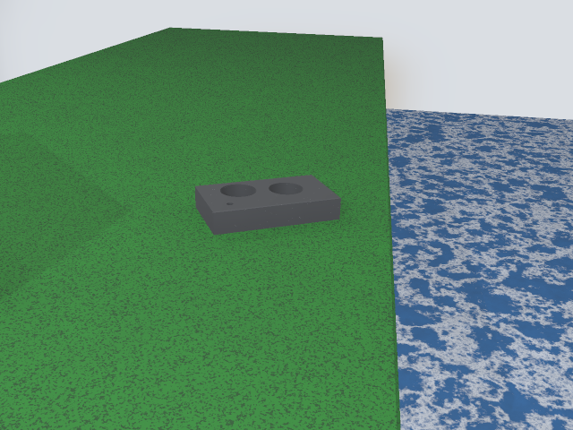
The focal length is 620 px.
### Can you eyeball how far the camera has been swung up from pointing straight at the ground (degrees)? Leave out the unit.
67

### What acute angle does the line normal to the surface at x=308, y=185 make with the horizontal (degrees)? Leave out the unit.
90

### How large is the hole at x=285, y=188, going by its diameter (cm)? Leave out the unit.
2.7

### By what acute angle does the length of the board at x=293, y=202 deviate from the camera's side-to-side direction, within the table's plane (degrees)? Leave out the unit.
21

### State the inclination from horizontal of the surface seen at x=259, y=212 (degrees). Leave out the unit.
90

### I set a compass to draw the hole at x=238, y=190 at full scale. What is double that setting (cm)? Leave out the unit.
2.8

